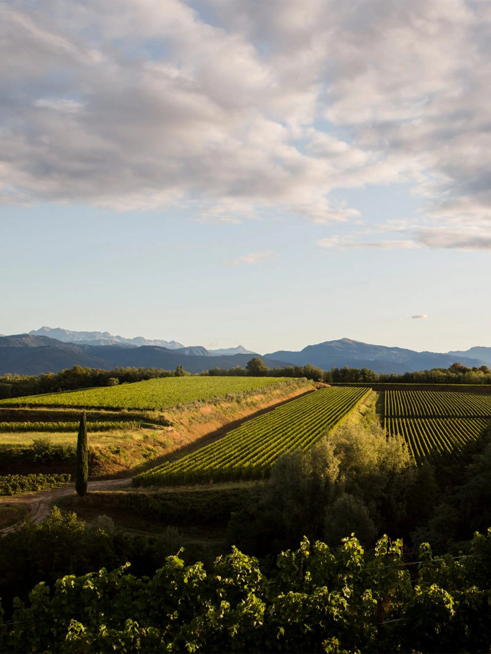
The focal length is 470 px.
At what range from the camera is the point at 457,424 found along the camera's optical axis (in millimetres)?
75125

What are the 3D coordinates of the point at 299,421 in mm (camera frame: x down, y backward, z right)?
(13069, -64250, 7455)

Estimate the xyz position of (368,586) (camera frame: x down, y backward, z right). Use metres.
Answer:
(7.92, -14.22, 3.74)

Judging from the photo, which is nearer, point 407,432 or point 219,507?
point 219,507

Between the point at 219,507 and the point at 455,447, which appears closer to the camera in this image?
the point at 219,507

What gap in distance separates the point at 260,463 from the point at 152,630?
28475 mm

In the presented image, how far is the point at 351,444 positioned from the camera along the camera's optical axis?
32531 millimetres

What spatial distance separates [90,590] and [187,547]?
1339 cm

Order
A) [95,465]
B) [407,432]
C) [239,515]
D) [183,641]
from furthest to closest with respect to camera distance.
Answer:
[407,432], [95,465], [239,515], [183,641]

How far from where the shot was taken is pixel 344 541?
1541 centimetres

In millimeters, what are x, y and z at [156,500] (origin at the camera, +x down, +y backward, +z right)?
(12573, -33844, -6416)

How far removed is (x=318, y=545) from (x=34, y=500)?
93.6 feet

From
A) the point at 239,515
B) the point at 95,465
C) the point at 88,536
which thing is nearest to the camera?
the point at 88,536

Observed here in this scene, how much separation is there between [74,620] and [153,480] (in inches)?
1016

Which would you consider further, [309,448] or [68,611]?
[309,448]

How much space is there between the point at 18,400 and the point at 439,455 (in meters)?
61.8

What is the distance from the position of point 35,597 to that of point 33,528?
332 inches

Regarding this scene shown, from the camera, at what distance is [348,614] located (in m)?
13.1

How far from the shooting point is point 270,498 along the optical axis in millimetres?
29047

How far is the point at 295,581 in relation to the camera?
48.3ft

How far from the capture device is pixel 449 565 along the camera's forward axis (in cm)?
1491

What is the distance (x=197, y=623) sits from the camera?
1245 centimetres

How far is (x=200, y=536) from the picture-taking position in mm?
31062
